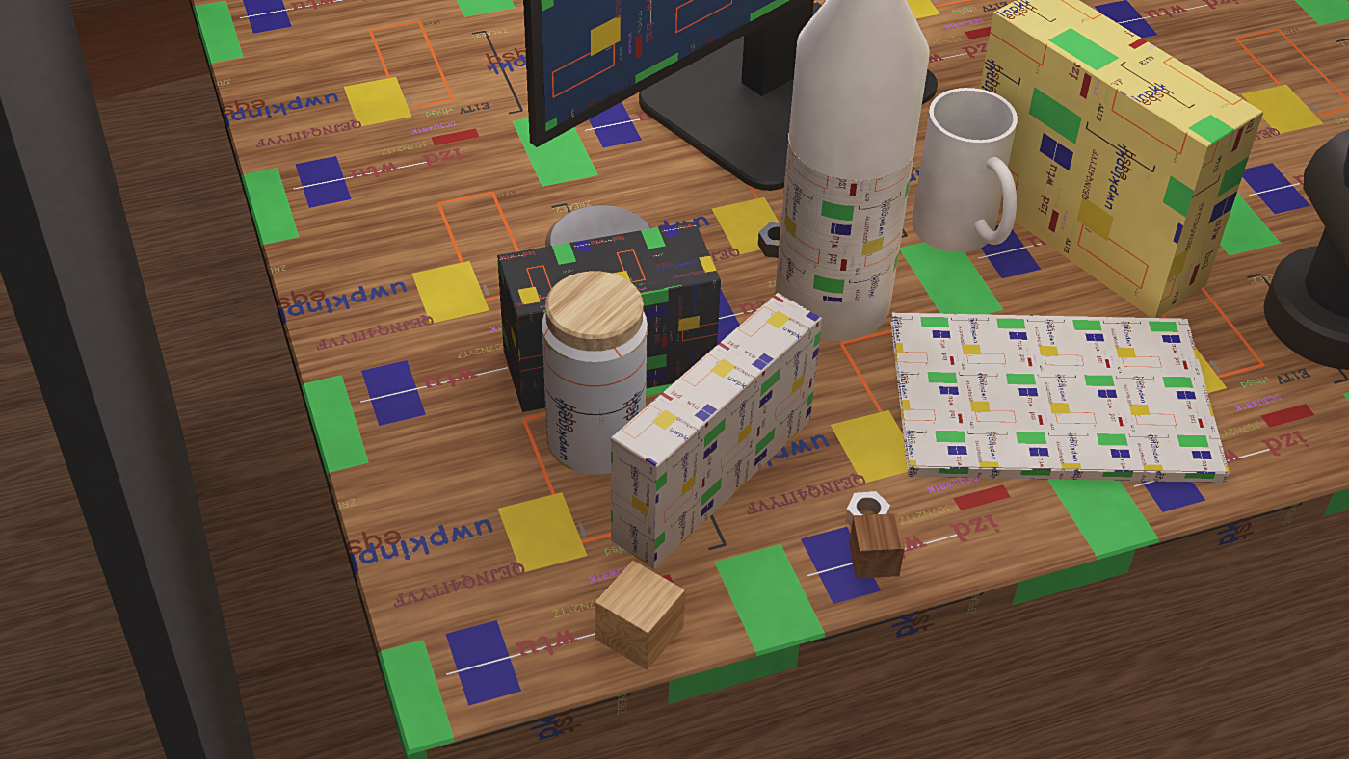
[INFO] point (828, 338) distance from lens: 1.3 meters
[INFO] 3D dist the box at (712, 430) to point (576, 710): 0.2 meters
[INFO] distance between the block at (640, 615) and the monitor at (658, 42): 0.5 meters
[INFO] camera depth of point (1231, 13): 1.6 meters
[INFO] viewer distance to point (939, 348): 1.3 meters
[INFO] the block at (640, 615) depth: 1.1 meters
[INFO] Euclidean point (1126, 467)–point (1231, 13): 0.6 meters
